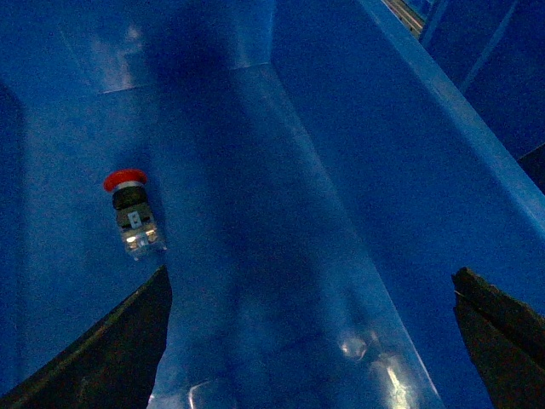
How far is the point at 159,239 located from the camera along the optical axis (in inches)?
11.89

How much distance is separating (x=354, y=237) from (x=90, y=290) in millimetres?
248

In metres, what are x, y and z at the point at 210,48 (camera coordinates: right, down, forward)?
(-0.084, -0.196, 0.412)

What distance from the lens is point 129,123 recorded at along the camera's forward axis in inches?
15.56

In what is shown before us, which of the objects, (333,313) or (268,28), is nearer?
(333,313)

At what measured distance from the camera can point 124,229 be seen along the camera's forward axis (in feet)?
0.961

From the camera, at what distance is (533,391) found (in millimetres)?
74

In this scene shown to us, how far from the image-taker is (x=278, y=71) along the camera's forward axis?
43.7 centimetres

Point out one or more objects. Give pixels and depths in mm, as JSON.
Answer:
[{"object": "red button", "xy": [132, 210], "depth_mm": 301}]

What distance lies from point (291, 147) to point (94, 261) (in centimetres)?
23.3

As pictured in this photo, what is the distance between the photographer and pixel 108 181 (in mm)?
312

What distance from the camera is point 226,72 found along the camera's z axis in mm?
440

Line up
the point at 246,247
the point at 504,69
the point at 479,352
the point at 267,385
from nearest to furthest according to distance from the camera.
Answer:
1. the point at 479,352
2. the point at 267,385
3. the point at 246,247
4. the point at 504,69

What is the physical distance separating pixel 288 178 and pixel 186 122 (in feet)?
0.459

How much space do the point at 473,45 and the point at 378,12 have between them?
0.258 metres

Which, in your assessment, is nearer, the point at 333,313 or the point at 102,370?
the point at 102,370

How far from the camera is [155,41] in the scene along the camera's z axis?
0.382 metres

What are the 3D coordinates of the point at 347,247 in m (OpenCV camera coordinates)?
(0.065, 0.036, 0.331)
